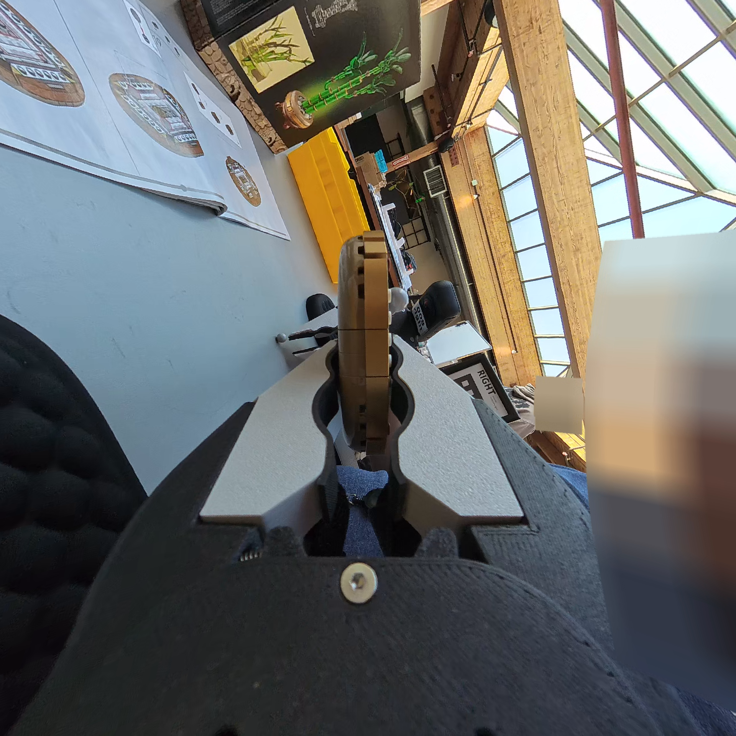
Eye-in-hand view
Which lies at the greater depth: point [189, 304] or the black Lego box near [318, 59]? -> the black Lego box near [318, 59]
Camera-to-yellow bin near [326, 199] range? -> 0.623 metres
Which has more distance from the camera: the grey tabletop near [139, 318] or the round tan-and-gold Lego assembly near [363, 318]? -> the grey tabletop
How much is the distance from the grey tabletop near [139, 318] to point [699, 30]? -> 6.730 metres
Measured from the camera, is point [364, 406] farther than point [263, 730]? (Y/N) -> Y
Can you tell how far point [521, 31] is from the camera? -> 3.569 metres
